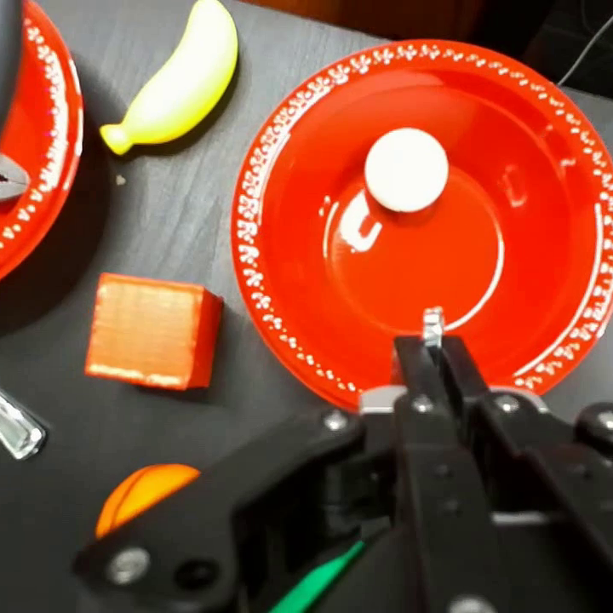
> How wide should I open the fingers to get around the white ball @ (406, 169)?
Maybe 4.1 cm.
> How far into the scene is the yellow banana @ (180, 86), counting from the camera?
Roughly 31.9 cm.
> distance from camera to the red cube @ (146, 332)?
Looks like 28.2 cm.
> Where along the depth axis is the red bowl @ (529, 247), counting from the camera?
Roughly 31.4 cm.
